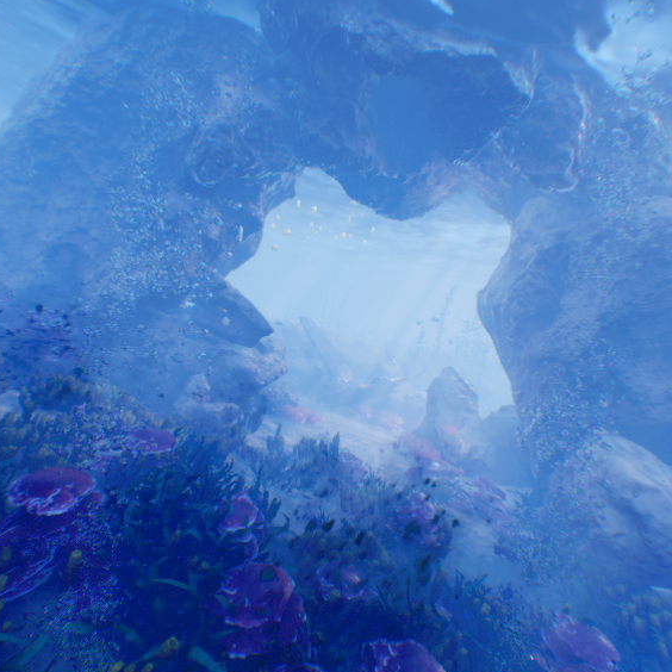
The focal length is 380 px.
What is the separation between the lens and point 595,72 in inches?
407

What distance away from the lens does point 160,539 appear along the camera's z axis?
522cm

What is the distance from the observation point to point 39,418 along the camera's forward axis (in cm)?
748

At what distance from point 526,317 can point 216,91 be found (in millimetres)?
12237

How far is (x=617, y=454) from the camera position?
10.1 meters

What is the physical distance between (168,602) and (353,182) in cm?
1400

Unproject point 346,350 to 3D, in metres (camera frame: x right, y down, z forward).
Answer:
(0.79, 1.19, 31.00)

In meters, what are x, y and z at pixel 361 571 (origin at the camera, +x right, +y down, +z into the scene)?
(0.51, 4.81, 7.80)

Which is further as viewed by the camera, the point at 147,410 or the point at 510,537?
the point at 147,410

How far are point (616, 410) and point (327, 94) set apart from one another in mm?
12266

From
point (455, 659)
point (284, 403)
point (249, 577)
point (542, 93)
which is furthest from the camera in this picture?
point (284, 403)

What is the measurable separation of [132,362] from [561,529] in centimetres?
1366

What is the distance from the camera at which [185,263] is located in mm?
12456

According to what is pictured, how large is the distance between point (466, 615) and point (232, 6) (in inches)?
613

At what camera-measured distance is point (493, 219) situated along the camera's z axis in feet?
82.3

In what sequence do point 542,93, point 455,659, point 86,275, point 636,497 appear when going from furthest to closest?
point 86,275 → point 542,93 → point 636,497 → point 455,659

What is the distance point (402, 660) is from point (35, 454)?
645cm

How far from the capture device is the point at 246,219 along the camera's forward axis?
14.1 metres

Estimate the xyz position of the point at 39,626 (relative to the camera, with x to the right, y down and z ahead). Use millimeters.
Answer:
(-3079, 3010, 3900)

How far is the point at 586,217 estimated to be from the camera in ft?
42.0

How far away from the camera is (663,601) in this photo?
762 centimetres

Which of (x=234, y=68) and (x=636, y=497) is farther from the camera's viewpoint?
(x=234, y=68)

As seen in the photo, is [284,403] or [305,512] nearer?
[305,512]
